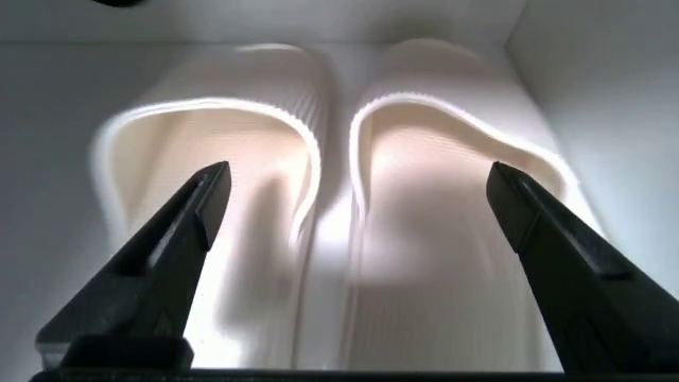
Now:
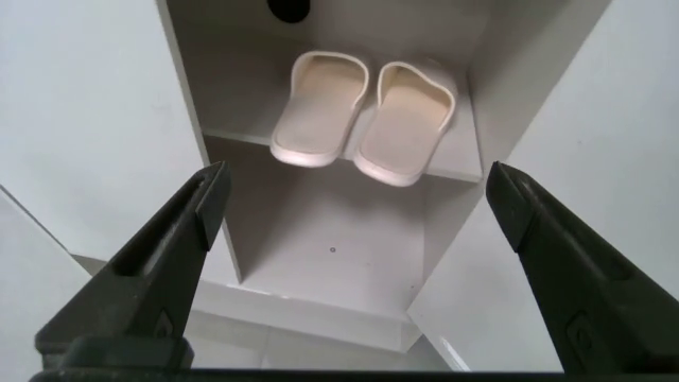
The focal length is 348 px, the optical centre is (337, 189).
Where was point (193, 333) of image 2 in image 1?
out of view
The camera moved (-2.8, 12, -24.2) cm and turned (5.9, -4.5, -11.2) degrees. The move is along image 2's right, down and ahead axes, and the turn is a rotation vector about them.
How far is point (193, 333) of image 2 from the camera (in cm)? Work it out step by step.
Same point in image 1: out of view, so can't triangulate
Estimated depth ≈ 56.0 cm
